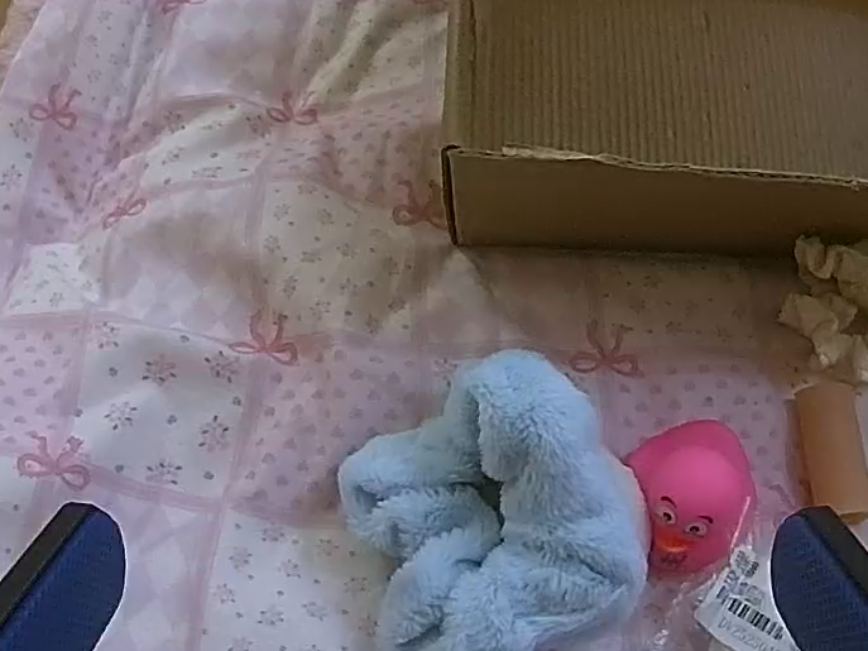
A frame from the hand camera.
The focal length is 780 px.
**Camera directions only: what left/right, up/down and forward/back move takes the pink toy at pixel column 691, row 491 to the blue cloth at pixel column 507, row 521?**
left 54 mm / down 3 mm / back 11 mm

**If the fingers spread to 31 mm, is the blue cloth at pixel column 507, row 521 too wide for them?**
yes

